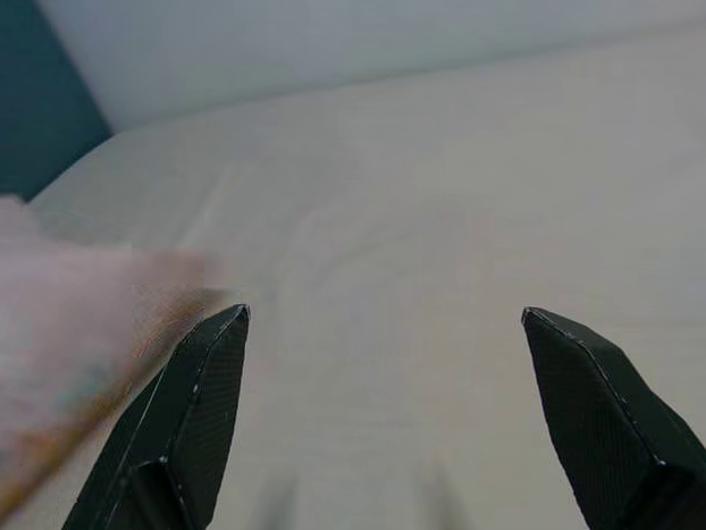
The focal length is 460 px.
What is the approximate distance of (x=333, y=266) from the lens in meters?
0.41

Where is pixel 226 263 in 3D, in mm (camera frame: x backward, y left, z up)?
(-457, 126, 1)

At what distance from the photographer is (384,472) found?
0.24m

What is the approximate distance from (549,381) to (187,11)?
93.4 cm

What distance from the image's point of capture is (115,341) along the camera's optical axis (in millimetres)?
329

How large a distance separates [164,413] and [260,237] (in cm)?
42.4

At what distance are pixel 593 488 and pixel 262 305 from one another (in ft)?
1.05

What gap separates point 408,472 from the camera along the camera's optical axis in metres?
0.23

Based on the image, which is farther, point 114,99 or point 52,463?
point 114,99

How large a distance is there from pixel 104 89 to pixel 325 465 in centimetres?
93.6

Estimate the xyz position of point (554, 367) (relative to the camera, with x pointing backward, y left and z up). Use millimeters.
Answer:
(-97, -42, -21)

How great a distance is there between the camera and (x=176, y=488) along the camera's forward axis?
6.9 cm

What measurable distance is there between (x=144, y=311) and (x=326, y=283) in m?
0.14

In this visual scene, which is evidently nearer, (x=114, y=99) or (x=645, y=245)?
(x=645, y=245)

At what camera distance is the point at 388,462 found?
0.24 meters

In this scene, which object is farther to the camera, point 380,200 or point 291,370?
point 380,200

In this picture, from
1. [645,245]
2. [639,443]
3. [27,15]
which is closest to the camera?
[639,443]

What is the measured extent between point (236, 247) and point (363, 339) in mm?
217

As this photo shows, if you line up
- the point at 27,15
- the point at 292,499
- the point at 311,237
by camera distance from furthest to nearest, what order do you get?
the point at 27,15
the point at 311,237
the point at 292,499

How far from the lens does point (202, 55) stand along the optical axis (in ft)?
2.80

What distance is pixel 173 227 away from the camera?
22.58 inches

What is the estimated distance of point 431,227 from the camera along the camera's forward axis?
42.4 cm

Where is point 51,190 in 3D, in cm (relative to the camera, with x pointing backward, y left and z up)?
(-82.7, 54.9, 13.7)
